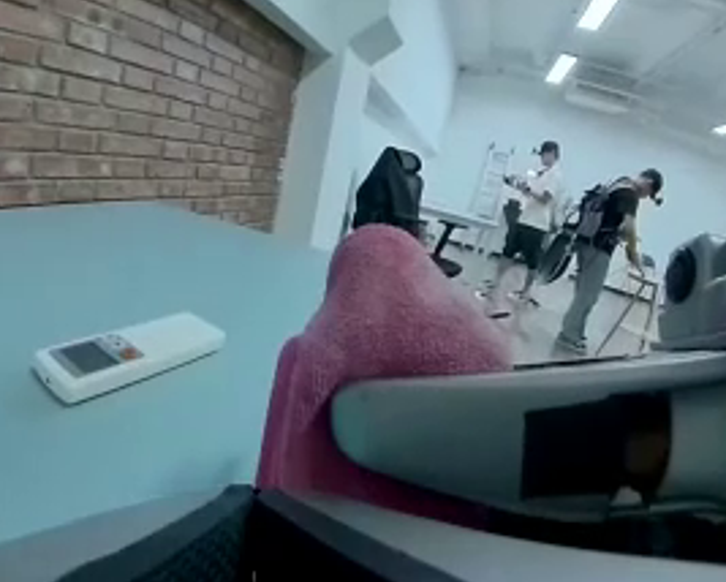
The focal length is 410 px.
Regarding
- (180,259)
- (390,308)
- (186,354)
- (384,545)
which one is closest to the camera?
(384,545)

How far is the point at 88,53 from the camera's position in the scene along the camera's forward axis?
67.9 cm

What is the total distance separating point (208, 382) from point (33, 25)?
2.620 ft

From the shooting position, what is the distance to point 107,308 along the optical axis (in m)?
0.358

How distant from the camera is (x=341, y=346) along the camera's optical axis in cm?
13.1

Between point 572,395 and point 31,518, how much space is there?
224 mm

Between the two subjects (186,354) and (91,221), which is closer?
(186,354)

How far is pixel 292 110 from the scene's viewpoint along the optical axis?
169.7cm

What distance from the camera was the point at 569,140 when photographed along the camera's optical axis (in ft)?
17.169

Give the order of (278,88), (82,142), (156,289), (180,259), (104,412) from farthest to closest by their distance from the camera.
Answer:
(278,88) > (82,142) > (180,259) > (156,289) > (104,412)

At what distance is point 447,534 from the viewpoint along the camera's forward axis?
0.286 feet

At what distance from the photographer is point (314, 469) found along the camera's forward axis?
0.391 feet

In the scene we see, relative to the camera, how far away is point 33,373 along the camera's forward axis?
0.760ft

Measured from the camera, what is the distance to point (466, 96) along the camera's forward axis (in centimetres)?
528.6

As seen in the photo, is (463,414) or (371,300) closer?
(463,414)

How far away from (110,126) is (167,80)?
9.43 inches

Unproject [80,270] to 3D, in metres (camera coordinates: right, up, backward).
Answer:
(-0.345, 0.026, -0.427)

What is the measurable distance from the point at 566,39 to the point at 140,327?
18.458 feet

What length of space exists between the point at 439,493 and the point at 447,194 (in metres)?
5.775

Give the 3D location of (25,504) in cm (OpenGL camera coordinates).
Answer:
(-15.9, -11.0, -14.5)

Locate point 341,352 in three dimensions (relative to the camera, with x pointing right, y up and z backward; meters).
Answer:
(-0.006, -0.019, -0.130)

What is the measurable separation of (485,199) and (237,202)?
4.680 metres

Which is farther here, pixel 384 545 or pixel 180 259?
pixel 180 259
